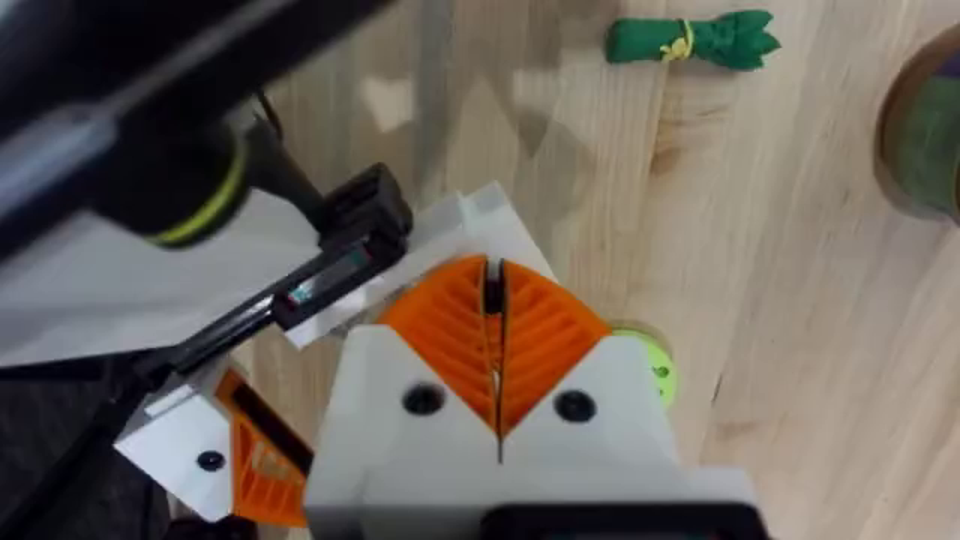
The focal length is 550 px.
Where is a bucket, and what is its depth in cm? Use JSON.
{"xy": [923, 135], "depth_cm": 33.2}
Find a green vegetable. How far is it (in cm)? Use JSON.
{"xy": [693, 39], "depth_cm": 32.7}
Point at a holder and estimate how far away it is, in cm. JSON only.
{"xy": [338, 257], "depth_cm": 17.0}
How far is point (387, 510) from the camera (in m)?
0.114
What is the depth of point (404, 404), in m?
0.137
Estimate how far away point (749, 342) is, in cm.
43.6
